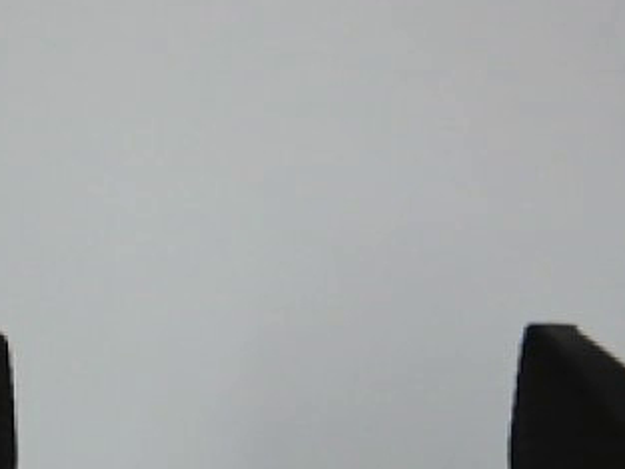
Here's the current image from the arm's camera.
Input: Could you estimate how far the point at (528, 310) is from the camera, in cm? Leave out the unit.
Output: 43.6
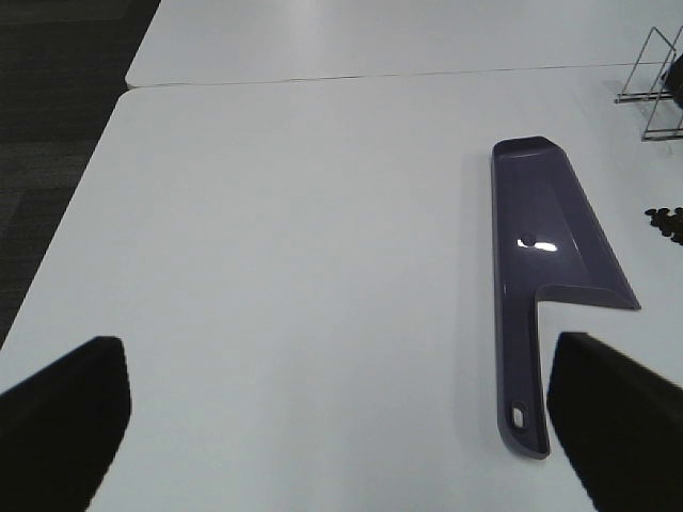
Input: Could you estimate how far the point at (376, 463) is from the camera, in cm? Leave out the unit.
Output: 35.4
